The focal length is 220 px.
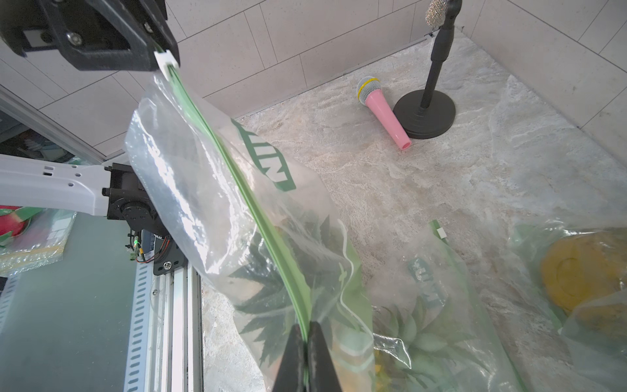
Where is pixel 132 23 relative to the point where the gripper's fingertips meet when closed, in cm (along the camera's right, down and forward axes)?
(-9.9, -15.1, 3.2)

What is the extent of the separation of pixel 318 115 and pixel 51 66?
0.599m

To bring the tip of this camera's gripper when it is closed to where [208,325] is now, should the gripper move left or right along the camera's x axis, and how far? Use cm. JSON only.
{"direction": "left", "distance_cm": 16.9}

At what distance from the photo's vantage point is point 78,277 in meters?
0.502

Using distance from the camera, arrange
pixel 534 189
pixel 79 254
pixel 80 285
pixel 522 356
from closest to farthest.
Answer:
pixel 522 356 → pixel 534 189 → pixel 80 285 → pixel 79 254

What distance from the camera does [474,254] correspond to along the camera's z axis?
33.1cm

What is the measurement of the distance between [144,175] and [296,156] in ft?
1.219

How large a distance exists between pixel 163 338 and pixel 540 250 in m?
0.613

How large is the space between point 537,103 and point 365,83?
316mm

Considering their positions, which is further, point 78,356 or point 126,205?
point 78,356

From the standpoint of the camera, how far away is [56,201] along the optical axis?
318mm

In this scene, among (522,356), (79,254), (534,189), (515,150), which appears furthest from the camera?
(79,254)

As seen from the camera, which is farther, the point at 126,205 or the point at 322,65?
the point at 322,65

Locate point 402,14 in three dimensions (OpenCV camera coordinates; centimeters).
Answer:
(25.2, -46.3, 56.4)

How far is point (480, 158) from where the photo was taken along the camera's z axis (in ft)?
1.280

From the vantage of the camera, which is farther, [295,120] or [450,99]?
[295,120]

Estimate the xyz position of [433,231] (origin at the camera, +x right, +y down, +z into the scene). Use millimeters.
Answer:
(211, 35, 357)

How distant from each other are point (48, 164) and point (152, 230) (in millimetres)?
172

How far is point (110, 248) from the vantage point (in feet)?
1.693

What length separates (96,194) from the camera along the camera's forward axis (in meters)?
0.338

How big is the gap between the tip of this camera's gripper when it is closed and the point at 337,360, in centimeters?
5.7

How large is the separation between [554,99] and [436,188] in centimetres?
25.7

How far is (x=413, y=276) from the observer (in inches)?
13.25

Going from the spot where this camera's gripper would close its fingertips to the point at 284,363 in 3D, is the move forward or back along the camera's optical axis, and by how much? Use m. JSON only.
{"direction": "back", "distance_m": 0.027}

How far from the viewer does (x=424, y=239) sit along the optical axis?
13.86 inches

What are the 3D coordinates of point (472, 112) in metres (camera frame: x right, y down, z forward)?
(0.333, -0.176, 0.434)

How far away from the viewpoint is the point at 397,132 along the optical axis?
1.402 ft
